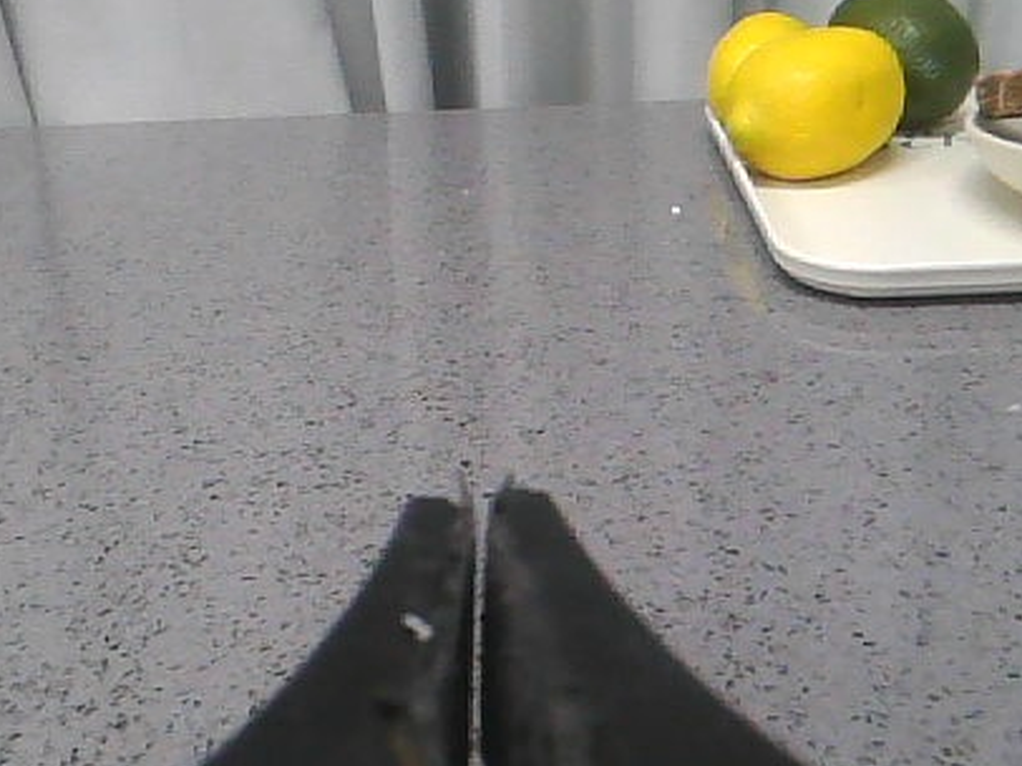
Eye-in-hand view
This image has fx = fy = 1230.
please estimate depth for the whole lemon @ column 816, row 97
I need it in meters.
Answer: 0.499 m.
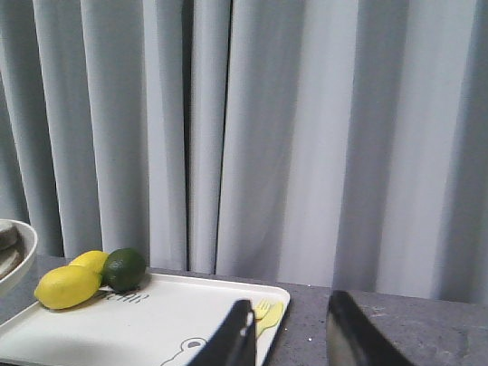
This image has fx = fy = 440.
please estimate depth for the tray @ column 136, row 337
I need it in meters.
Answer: 0.611 m.
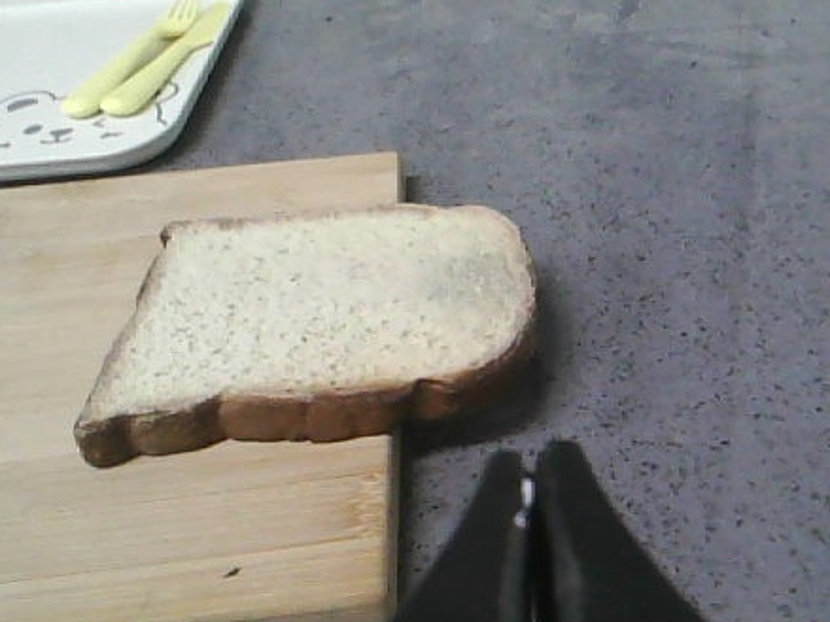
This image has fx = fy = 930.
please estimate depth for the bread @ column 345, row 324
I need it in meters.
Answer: 0.306 m.
